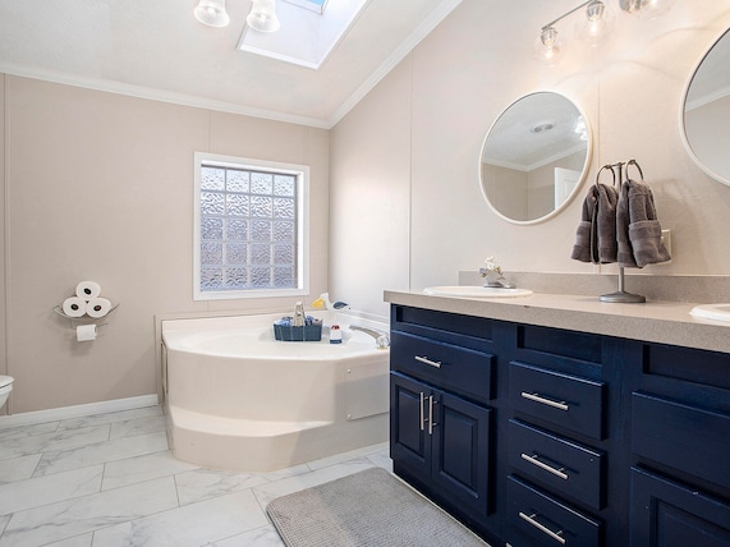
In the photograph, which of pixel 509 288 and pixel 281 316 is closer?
pixel 509 288

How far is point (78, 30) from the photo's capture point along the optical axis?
2.53 metres

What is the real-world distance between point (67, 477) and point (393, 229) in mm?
2421

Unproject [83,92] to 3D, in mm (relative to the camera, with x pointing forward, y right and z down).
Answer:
(3103, -2166, -1397)

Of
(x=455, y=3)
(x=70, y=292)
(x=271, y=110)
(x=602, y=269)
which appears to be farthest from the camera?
(x=271, y=110)

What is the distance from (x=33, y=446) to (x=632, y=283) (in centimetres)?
346

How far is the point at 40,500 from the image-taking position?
1939 millimetres

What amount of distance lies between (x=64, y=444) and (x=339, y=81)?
3210mm

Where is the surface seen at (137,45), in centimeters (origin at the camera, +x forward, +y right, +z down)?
(269, -153, -154)

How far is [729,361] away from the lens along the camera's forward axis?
82cm

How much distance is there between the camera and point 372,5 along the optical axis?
2285 mm

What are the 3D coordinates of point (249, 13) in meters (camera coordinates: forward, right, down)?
(2.26, -0.66, -1.49)

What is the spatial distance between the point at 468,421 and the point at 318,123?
10.8 ft

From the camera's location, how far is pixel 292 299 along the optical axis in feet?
12.6

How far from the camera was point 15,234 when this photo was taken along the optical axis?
9.61ft

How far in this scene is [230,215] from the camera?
371 centimetres

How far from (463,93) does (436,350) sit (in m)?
1.52

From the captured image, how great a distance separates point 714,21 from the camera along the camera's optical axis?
1.22 m

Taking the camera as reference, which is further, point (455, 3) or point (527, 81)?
point (455, 3)

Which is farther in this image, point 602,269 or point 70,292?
point 70,292

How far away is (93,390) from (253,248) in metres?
1.69

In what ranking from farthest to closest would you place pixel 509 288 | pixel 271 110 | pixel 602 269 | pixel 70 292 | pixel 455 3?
pixel 271 110
pixel 70 292
pixel 455 3
pixel 509 288
pixel 602 269

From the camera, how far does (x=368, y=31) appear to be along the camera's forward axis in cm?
254
